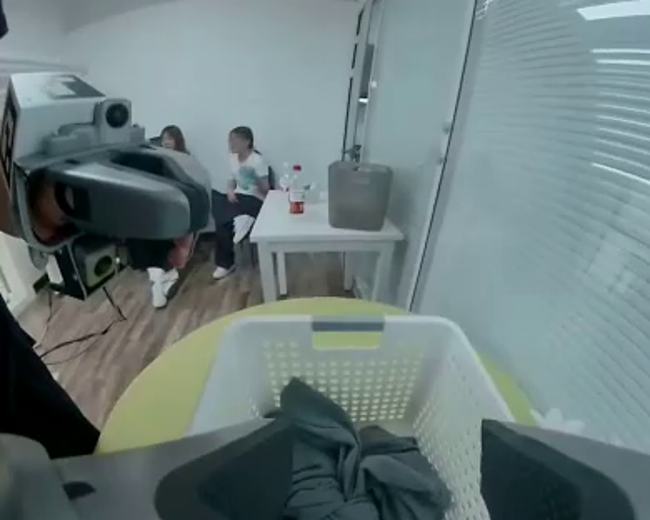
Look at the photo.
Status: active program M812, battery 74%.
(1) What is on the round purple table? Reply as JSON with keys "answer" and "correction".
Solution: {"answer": "a white plastic basket with dark cloth in it", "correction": "the round table is yellow-green, not purple"}
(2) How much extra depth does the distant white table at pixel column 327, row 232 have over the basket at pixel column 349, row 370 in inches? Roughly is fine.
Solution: About 27in.
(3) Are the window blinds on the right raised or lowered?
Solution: The blinds are lowered.
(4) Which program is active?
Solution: The active program is M812.
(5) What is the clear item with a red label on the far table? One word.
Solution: Bottle
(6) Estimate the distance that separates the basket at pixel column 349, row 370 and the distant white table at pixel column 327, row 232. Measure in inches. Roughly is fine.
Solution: Roughly 28in.
